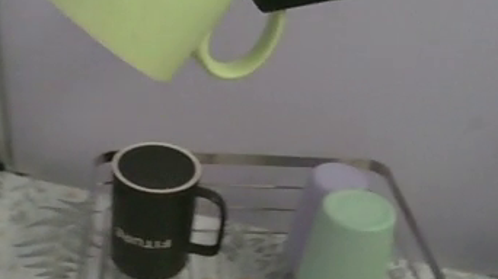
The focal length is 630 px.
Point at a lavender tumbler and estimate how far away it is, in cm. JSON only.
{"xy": [326, 186], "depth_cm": 57.8}
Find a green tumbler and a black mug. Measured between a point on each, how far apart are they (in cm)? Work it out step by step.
Green tumbler: pixel (342, 271), depth ≈ 52.5 cm
Black mug: pixel (155, 211), depth ≈ 57.4 cm
Gap across the image ≈ 16.5 cm
Depth gap = 57.4 - 52.5 = 4.9 cm
Total distance = sqrt(gap across the image^2 + depth gap^2) = sqrt(16.5^2 + 4.9^2) = 17.2 cm
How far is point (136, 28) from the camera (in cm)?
24.0
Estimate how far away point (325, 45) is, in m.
0.669
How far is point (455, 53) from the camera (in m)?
0.637
